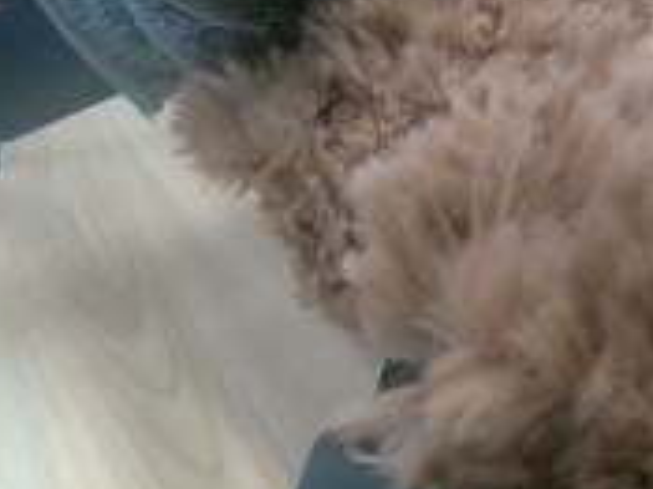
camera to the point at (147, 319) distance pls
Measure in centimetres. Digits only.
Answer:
28.7
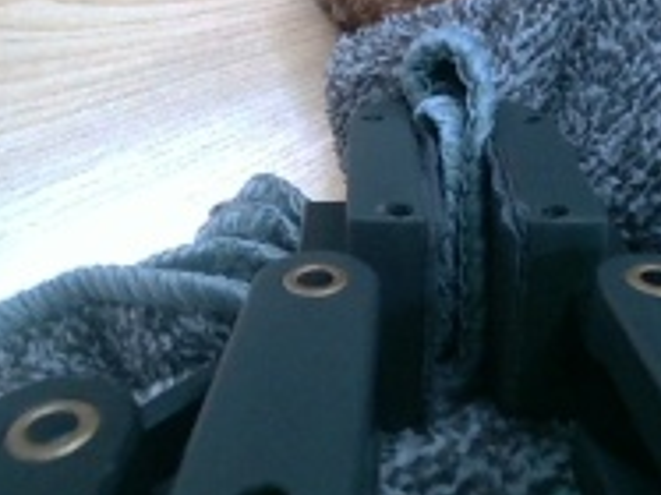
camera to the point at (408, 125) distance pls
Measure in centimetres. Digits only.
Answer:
10.2
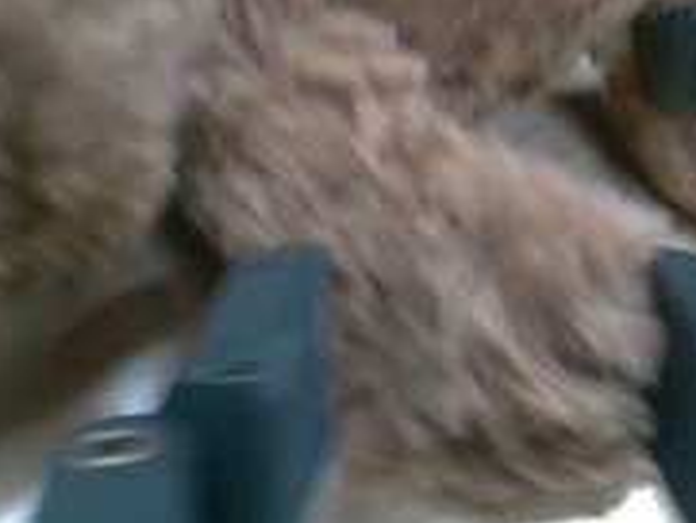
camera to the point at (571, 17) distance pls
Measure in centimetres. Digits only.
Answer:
16.0
